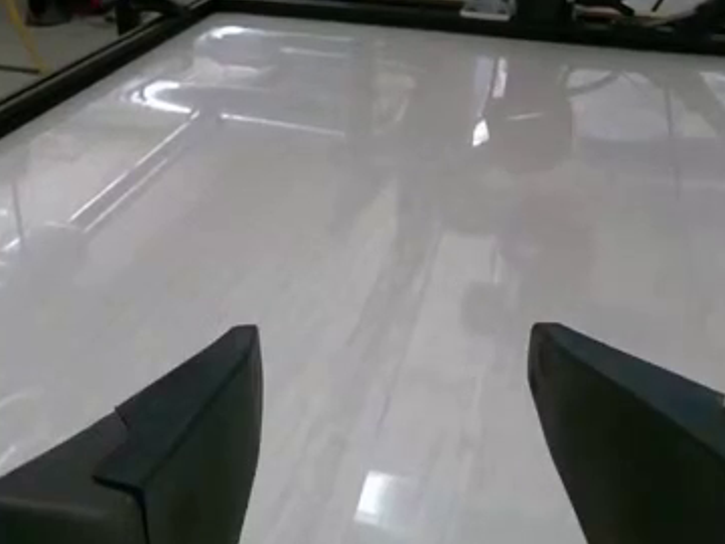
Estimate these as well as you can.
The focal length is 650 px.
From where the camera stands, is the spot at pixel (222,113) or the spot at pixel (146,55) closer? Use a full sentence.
Between the spot at pixel (222,113) and the spot at pixel (146,55), the lens is nearest to the spot at pixel (222,113).

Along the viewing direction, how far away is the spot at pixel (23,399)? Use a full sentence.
Looking through the camera, the spot at pixel (23,399) is about 10.7 inches away.

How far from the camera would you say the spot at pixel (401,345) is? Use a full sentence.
Measured from the camera, the spot at pixel (401,345) is 12.1 inches away.

